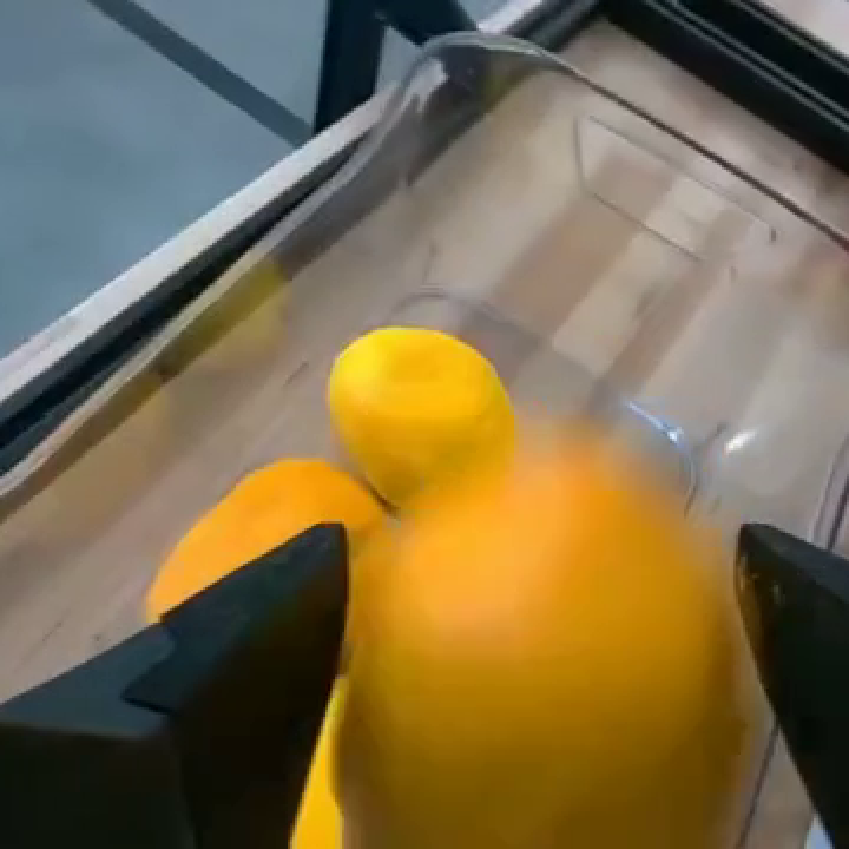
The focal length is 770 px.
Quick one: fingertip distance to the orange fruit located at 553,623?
1.8 cm.
